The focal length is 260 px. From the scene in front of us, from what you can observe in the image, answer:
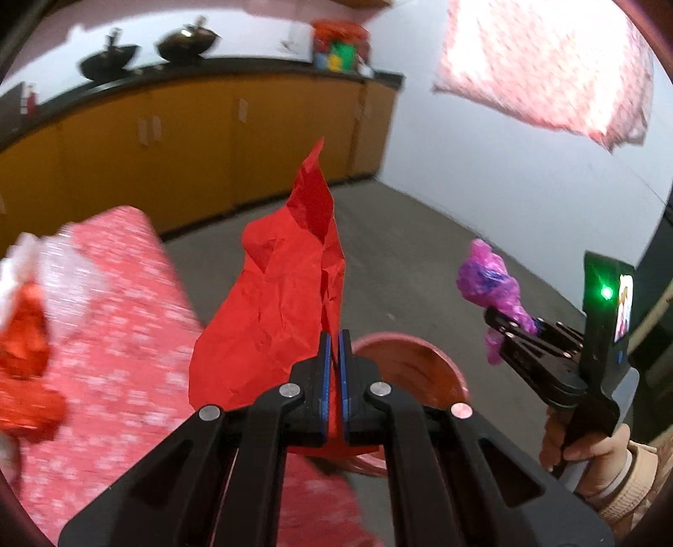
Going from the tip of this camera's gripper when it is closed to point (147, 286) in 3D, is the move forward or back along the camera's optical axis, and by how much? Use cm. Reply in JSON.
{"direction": "forward", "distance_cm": 8.1}

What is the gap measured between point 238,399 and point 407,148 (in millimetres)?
1831

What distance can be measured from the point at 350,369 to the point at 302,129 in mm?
1339

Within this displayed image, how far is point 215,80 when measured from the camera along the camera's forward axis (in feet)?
2.376

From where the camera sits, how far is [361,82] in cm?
119.2

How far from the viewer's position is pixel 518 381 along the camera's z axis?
703 mm

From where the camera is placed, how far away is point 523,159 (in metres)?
1.064

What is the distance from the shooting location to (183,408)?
137 millimetres

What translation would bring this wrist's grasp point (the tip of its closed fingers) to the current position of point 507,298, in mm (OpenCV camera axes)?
(162, -11, 74)

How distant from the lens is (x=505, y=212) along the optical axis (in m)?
1.284

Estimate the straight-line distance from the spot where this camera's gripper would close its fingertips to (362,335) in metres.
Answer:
0.704

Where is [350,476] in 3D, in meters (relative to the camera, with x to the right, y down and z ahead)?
(0.034, 0.480, 0.473)

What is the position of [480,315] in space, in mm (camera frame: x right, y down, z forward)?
(600, 175, 944)

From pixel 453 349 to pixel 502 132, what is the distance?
1231mm

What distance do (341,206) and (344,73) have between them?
2.573 feet

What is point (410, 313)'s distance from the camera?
910 millimetres

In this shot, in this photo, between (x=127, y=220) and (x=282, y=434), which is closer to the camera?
(x=282, y=434)

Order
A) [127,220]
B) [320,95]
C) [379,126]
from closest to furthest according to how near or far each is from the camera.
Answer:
[127,220] < [320,95] < [379,126]

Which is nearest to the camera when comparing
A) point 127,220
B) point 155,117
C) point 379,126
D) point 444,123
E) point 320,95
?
point 127,220

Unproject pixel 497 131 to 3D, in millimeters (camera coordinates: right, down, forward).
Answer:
(926, -811, 1109)

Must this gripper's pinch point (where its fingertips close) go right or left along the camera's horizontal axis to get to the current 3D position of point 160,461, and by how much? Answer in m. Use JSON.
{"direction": "left", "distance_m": 0.044}

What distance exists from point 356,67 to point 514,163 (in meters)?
1.216

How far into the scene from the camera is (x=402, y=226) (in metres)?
1.393

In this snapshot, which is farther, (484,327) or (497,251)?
(497,251)

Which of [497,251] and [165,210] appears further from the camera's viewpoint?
[497,251]

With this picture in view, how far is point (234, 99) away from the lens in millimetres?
838

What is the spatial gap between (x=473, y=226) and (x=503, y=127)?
2.210 ft
